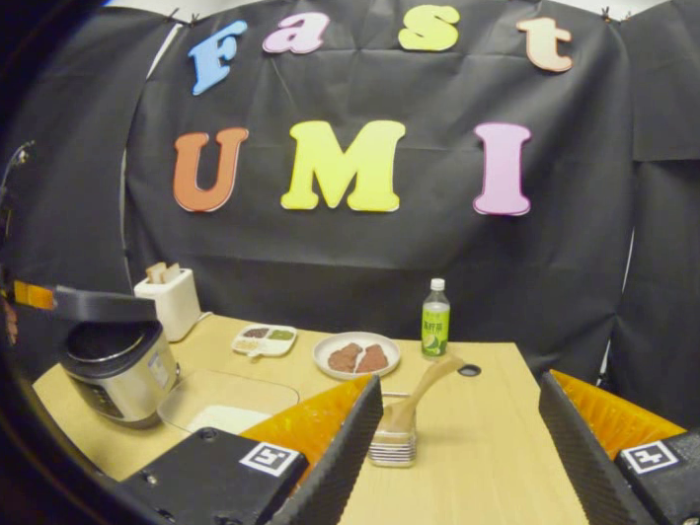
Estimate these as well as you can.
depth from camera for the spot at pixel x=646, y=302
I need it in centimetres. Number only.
61.0
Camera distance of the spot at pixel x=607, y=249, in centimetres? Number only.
71.9
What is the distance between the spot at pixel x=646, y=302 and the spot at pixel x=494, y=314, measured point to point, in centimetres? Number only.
47.4
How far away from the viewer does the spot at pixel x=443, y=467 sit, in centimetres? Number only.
35.8
